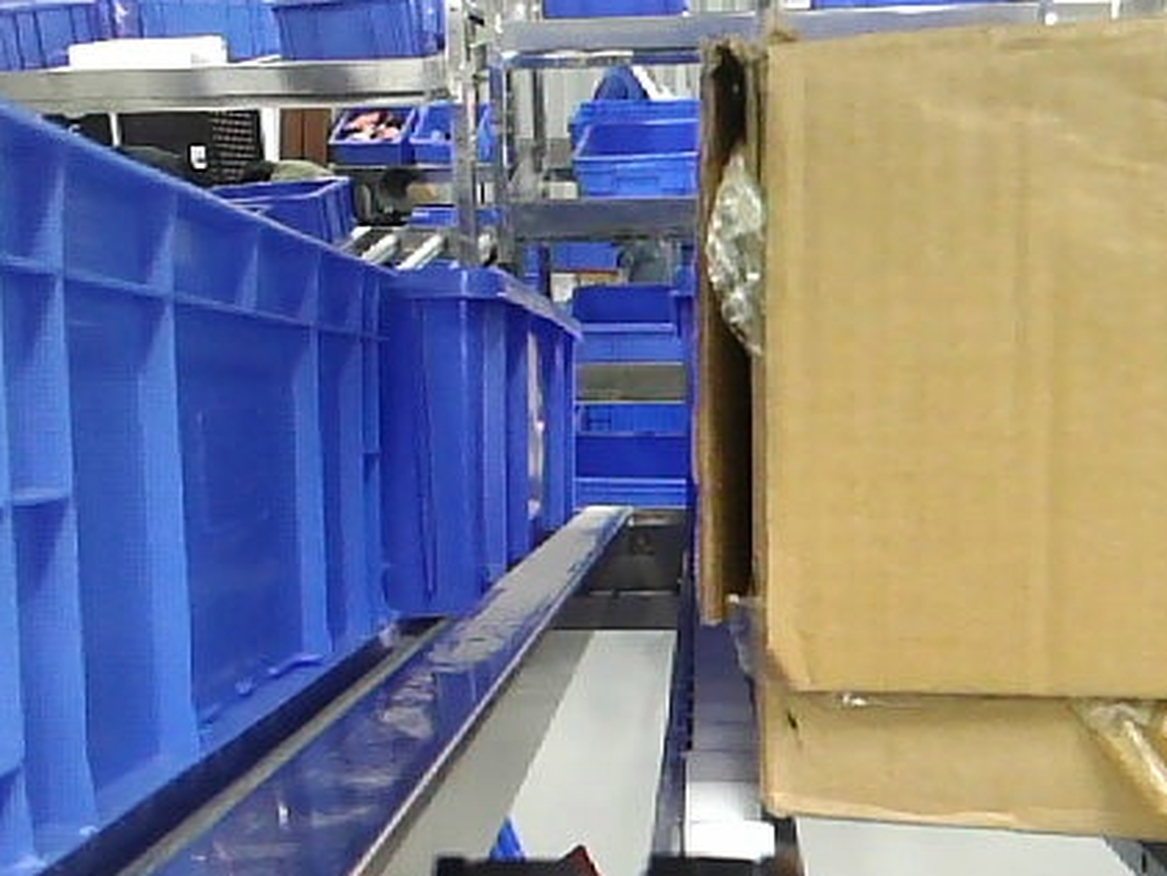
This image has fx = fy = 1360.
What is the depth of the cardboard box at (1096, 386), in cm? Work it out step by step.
Physical span ≈ 19.1 cm
Edge pixels: (1096, 23), (1096, 833)
Apparent span = 833 - 23 = 810 px
Depth = focal length × physical span / apparent span = 1360 × 19.1 / 810 = 32.1 cm
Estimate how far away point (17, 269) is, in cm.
28.2
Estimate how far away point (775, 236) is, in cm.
32.7
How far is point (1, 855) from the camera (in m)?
0.289
